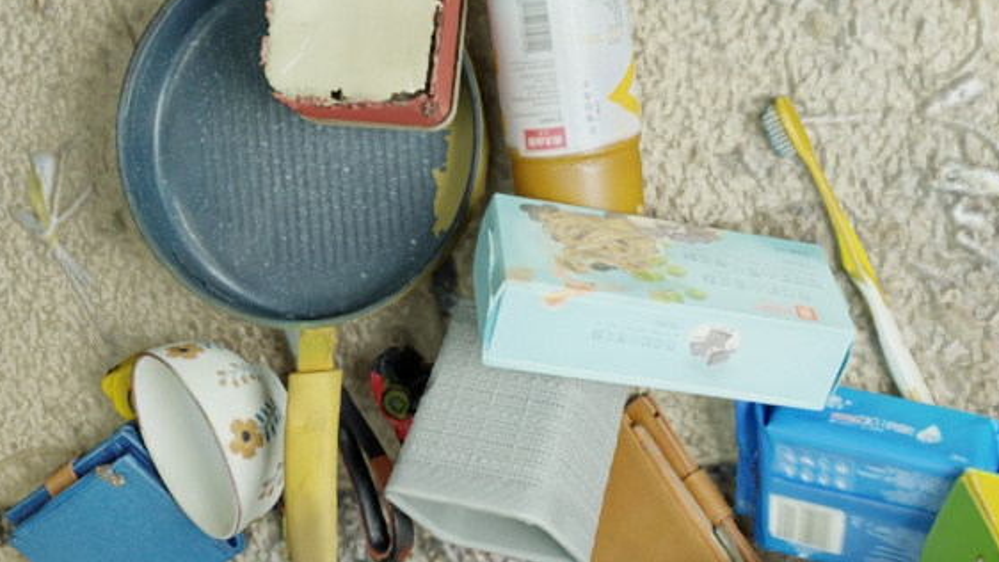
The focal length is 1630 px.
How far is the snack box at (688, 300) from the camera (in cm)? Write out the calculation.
Opposite edges: (472, 276), (856, 331)
Real size ≈ 18.4 cm
Size in the image = √((856 - 472)² + (331 - 276)²) = 388 px
Depth = focal length × real size / size in the image = 1630 × 18.4 / 388 = 77.3 cm
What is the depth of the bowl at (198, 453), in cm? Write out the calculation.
Opposite edges: (209, 344), (209, 536)
Real size ≈ 10.8 cm
Size in the image = 536 - 344 = 192 px
Depth = focal length × real size / size in the image = 1630 × 10.8 / 192 = 91.7 cm
